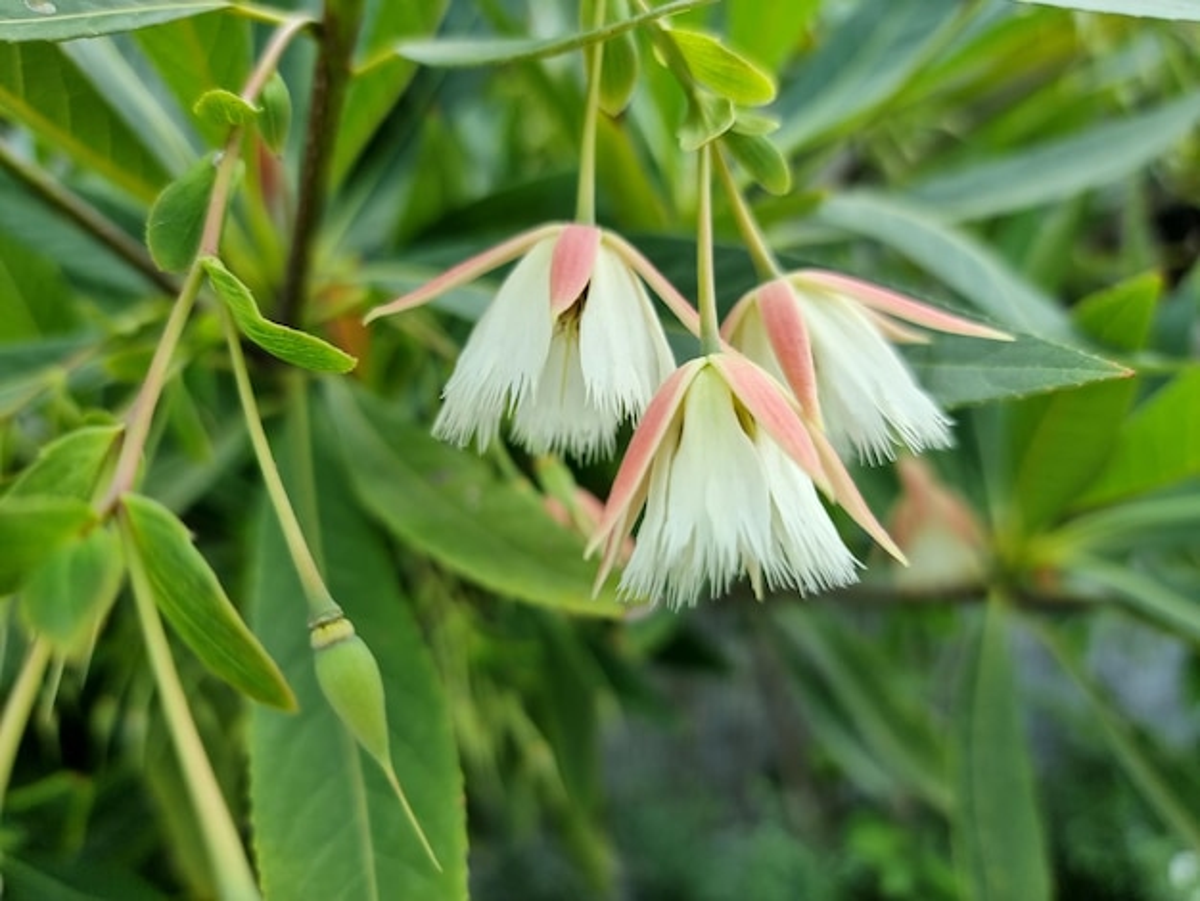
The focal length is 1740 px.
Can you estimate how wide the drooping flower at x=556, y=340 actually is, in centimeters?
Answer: 2.8 cm.
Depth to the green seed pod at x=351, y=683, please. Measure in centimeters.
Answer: 16.4 cm.
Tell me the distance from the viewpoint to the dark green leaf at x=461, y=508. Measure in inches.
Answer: 9.1 in.
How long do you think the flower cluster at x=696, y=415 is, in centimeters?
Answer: 6.0 cm.
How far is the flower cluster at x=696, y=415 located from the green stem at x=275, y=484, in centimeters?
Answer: 4.1 cm.
